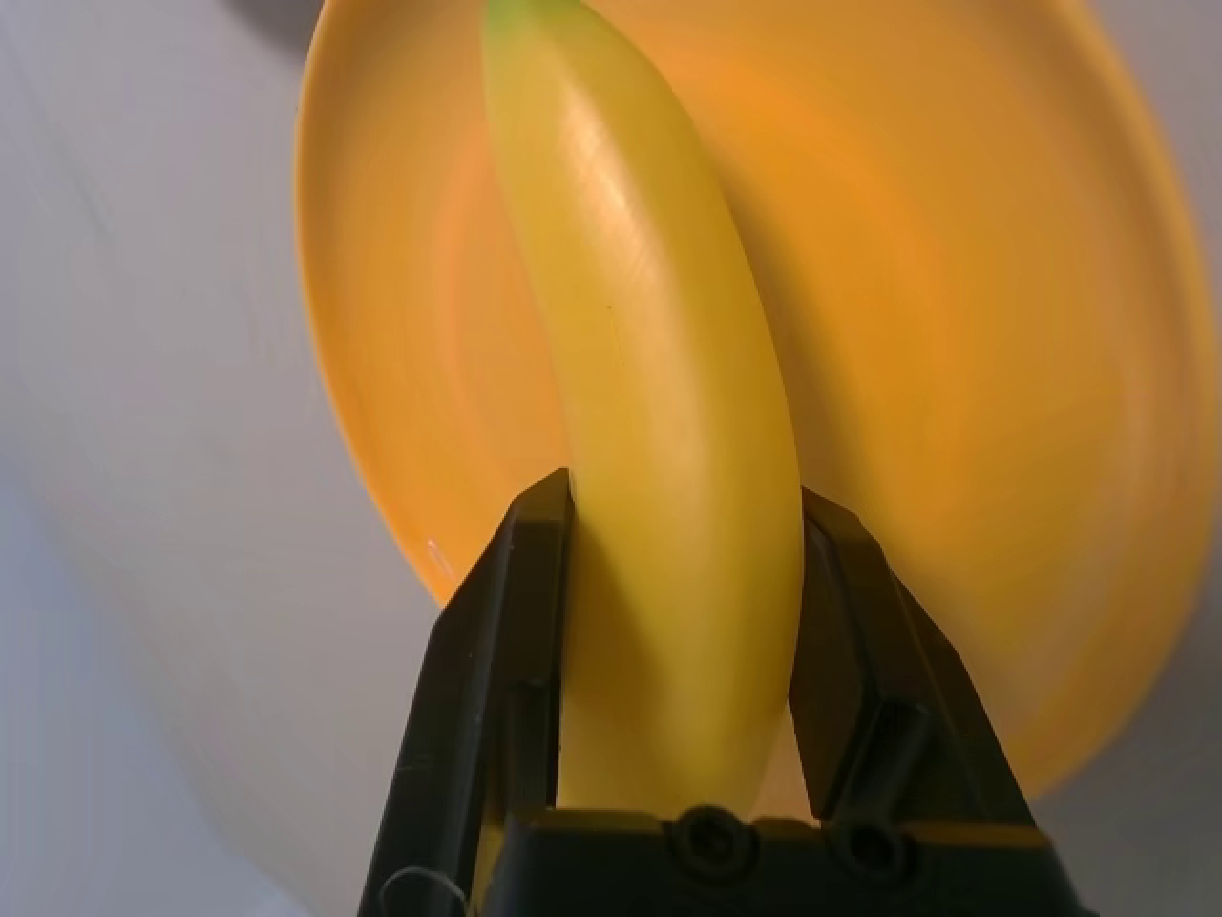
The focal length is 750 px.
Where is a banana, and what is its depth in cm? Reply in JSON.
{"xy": [650, 402], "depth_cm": 9.1}
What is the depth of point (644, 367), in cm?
9.1
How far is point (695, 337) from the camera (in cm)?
8.9
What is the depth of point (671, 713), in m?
0.097
